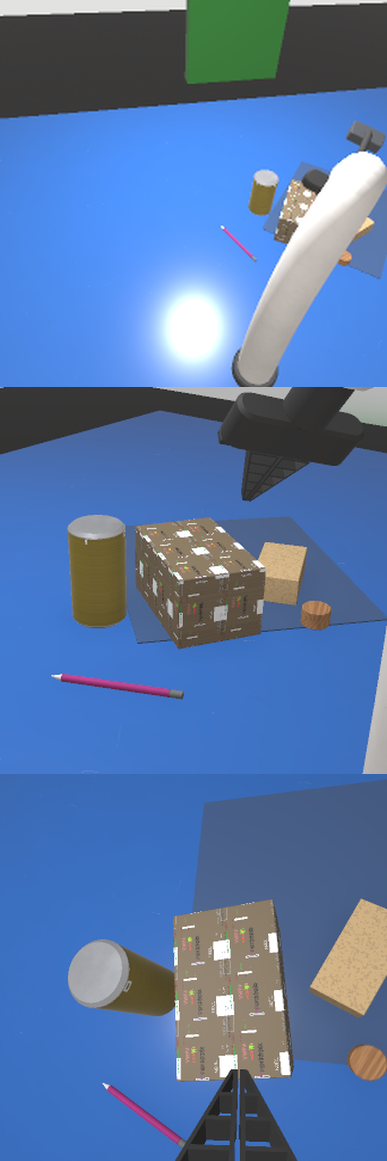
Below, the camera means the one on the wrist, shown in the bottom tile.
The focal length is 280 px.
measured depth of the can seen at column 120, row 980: 26.2 cm
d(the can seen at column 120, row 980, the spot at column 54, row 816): 42.5 cm
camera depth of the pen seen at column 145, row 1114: 34.1 cm
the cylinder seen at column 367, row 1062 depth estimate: 24.7 cm
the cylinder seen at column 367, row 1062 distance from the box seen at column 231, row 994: 15.5 cm
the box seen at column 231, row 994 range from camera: 25.2 cm
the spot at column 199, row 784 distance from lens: 44.3 cm
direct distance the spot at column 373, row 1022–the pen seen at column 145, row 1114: 29.1 cm
